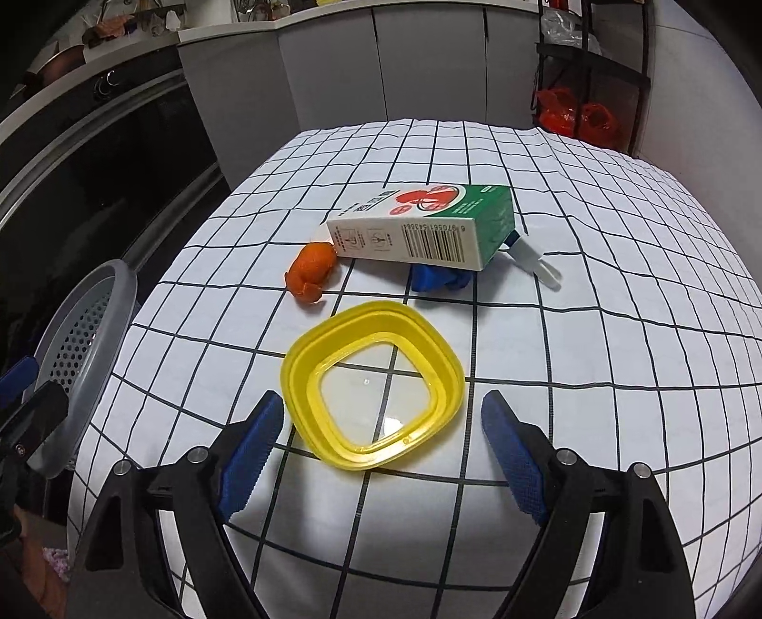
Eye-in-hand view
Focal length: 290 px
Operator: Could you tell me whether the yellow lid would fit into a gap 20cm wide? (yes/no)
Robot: Yes
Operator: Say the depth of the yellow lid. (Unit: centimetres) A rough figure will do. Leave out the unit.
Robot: 14
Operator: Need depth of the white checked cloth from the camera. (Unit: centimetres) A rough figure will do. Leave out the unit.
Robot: 13
